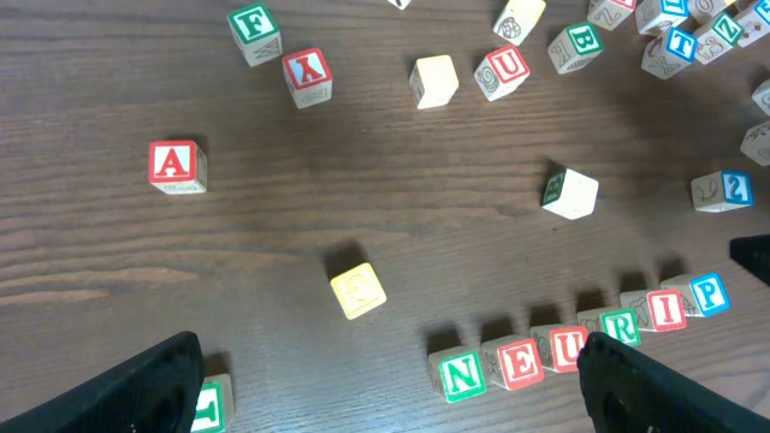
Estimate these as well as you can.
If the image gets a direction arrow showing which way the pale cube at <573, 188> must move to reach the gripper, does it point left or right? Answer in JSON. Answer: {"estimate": "left"}
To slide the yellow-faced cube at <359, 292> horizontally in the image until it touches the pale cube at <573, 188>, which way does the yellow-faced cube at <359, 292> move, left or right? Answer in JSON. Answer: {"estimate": "right"}
